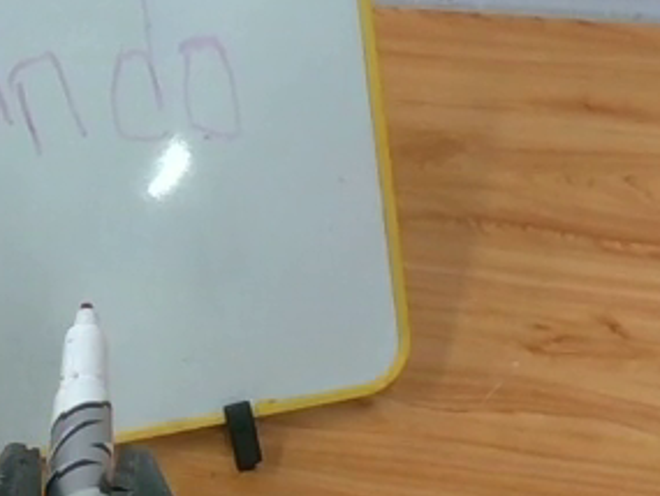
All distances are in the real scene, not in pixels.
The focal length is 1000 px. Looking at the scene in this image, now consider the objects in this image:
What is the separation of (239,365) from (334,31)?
0.157 metres

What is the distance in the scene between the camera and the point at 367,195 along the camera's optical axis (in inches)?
18.53

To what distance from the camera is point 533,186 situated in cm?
62.6

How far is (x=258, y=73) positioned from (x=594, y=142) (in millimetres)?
278

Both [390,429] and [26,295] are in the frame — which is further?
[390,429]

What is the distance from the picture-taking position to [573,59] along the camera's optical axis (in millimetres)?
706

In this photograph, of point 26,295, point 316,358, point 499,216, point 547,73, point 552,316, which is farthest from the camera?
point 547,73

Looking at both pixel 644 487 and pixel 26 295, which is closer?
pixel 26 295

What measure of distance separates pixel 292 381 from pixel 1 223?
157 millimetres

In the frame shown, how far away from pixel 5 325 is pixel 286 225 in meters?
0.138

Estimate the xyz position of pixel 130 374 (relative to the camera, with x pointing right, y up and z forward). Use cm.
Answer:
(-9.4, -6.0, 46.1)

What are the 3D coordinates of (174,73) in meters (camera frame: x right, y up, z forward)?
(-0.069, 0.077, 0.441)

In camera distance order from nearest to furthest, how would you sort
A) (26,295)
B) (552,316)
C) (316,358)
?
(26,295) < (316,358) < (552,316)

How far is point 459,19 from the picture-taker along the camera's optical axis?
2.403 ft

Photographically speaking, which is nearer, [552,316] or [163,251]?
[163,251]

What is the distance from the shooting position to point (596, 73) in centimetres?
69.9

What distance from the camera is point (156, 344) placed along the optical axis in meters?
0.461

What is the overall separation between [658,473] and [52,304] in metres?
0.297

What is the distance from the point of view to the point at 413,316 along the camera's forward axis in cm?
55.9

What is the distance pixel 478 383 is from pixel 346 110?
164 millimetres

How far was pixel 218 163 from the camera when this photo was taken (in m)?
0.453

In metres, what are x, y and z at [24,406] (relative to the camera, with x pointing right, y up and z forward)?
(-0.145, -0.075, 0.452)

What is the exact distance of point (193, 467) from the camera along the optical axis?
489mm
